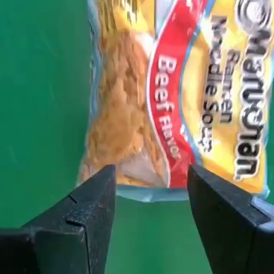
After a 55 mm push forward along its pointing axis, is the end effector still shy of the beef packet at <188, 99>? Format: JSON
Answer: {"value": false}
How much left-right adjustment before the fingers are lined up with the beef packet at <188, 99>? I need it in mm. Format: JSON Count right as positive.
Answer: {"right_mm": 17}
